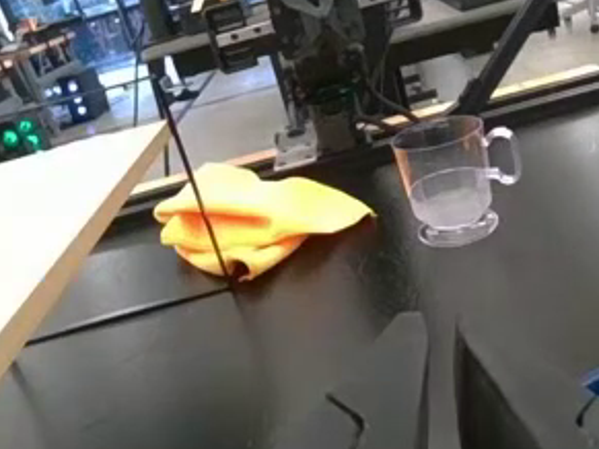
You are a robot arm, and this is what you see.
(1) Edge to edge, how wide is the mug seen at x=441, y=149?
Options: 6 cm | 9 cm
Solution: 9 cm
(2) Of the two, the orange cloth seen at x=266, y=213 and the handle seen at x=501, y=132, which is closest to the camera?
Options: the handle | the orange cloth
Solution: the handle
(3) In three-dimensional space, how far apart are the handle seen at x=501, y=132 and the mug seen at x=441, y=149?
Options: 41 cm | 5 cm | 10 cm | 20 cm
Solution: 5 cm
